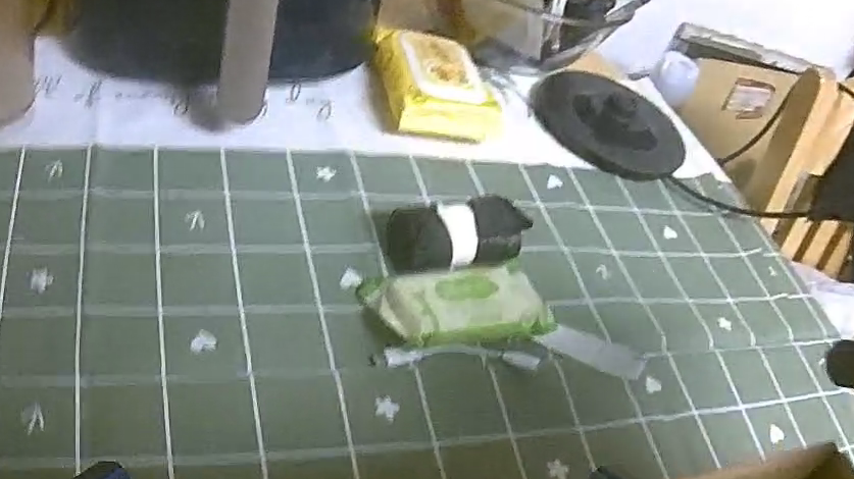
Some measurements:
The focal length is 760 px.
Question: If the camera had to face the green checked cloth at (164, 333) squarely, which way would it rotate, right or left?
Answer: left

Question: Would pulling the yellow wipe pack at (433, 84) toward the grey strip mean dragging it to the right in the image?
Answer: yes

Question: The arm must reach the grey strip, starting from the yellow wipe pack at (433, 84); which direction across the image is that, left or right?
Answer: right

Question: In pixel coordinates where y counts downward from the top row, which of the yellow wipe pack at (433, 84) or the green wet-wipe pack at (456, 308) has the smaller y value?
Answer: the yellow wipe pack

